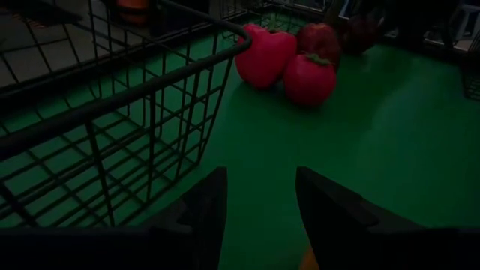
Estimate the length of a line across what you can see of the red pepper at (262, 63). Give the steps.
Physical span ≈ 7.2 cm
Edges: (255, 87), (272, 33)
Apparent span = √((272 − 255)² + (87 − 33)²) = 57 px
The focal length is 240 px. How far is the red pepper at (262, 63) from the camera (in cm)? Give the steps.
Depth = focal length × physical span / apparent span = 240 × 7.2 / 57 = 30.3 cm
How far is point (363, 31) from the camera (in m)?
0.476
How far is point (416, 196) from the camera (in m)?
0.231
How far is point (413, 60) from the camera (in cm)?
53.2
